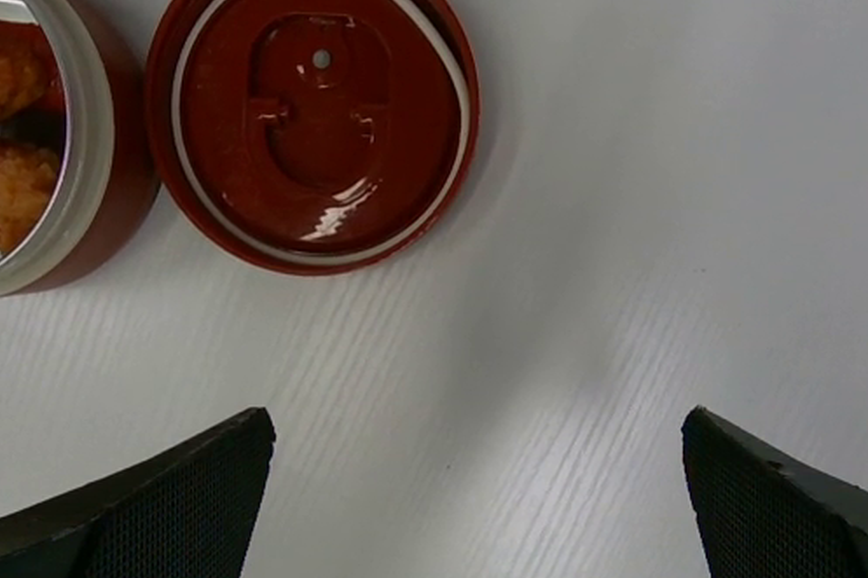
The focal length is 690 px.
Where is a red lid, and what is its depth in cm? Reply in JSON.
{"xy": [311, 77], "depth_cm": 24.2}
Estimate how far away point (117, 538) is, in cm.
8.7
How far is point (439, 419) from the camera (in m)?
0.262
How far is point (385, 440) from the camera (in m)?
0.264
